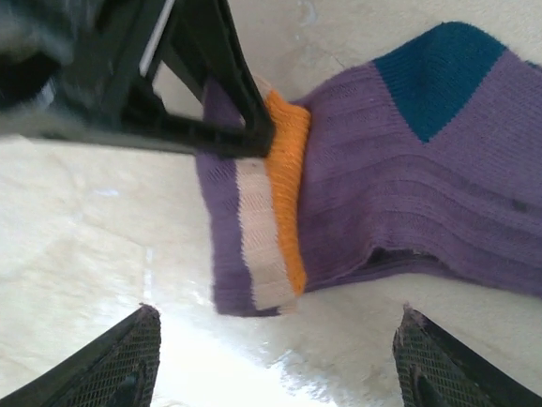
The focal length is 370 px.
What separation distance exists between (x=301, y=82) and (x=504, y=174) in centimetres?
9.4

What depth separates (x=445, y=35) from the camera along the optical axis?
140mm

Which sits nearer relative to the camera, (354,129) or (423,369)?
(423,369)

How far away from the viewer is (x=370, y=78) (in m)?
0.149

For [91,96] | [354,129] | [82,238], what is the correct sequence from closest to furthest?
[91,96], [354,129], [82,238]

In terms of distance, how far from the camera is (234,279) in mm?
127

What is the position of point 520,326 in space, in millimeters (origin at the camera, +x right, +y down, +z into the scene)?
(94, 46, 136)

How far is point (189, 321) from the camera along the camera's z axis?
16.5cm

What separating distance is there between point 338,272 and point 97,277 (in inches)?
4.59

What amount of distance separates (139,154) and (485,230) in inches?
6.21

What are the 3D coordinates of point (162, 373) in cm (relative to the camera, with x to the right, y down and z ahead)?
(-4.8, 7.6, 16.4)

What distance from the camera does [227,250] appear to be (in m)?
0.130

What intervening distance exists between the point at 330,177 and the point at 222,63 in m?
0.060

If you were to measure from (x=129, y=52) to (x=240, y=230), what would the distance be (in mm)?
65

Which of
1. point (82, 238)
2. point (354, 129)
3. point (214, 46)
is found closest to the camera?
point (214, 46)

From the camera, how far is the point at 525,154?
0.131 m

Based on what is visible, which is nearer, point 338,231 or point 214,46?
point 214,46

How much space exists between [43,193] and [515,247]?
8.61 inches

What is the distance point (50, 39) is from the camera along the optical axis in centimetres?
7.5

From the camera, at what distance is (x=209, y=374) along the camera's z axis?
159 millimetres

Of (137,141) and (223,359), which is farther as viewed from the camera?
(223,359)

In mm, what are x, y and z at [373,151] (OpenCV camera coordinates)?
(41, -21, 145)

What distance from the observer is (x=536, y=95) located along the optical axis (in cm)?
13.1
